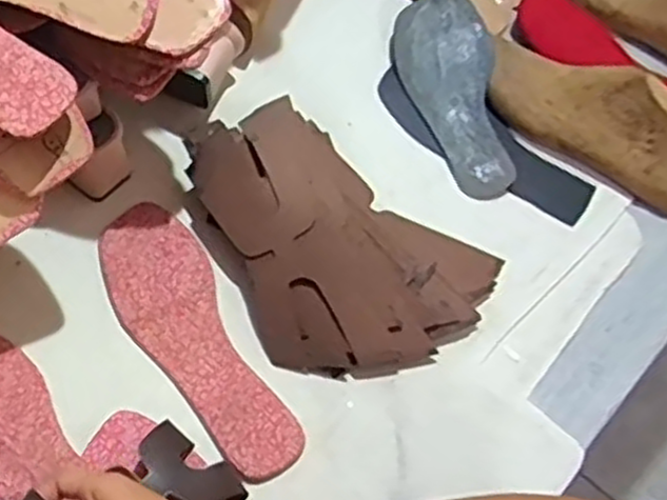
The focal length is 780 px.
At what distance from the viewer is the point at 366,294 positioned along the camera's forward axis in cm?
60.7

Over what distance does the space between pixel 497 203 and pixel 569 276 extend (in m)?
0.082

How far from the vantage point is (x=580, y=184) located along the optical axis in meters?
0.743

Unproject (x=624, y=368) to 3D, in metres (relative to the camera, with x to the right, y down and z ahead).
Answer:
(0.217, 0.093, 0.658)

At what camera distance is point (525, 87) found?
0.744 metres

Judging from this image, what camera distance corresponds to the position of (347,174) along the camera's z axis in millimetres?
668

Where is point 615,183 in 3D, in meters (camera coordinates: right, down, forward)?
(0.234, -0.056, 0.739)

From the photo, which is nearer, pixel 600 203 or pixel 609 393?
pixel 609 393

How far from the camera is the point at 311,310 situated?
0.604m

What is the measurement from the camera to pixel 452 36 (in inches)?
29.71

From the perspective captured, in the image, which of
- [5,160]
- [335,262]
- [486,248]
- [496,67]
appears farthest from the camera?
[496,67]

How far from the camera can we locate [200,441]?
558 mm

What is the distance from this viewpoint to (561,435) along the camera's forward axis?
0.618 m

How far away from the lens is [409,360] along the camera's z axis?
609 millimetres

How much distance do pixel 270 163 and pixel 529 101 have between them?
0.818ft

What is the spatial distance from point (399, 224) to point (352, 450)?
19.0 cm

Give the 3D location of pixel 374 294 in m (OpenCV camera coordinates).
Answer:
(0.028, 0.034, 0.608)

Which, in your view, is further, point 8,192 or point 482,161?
point 482,161

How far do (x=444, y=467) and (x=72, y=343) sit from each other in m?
0.293

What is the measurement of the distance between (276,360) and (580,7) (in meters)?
0.483

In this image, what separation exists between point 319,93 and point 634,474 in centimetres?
103.7

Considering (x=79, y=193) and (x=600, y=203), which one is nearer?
(x=79, y=193)

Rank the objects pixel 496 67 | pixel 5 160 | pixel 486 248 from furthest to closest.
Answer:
pixel 496 67, pixel 486 248, pixel 5 160
